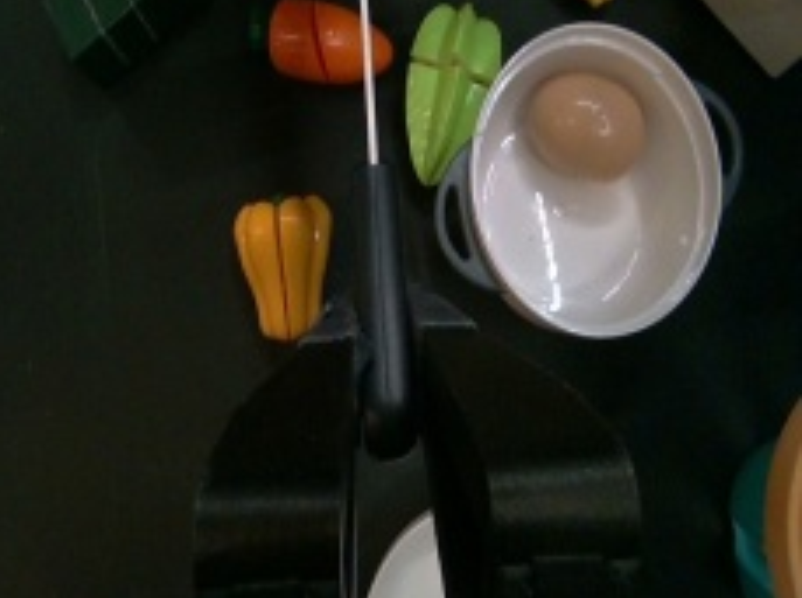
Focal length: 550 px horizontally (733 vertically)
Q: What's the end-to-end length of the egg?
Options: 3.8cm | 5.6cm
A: 5.6cm
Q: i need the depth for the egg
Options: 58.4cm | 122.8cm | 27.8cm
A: 27.8cm
